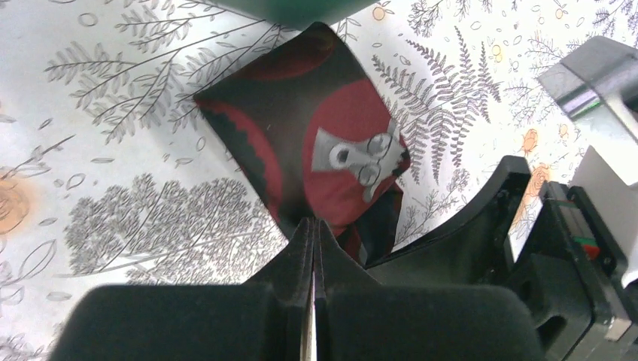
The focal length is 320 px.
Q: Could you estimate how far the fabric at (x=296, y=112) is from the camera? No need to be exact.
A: Depth: 0.14m.
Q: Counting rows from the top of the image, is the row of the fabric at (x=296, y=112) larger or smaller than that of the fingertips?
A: The row number is smaller for the fabric at (x=296, y=112).
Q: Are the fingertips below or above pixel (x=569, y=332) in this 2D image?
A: The fingertips appear above pixel (x=569, y=332) in the 2D image.
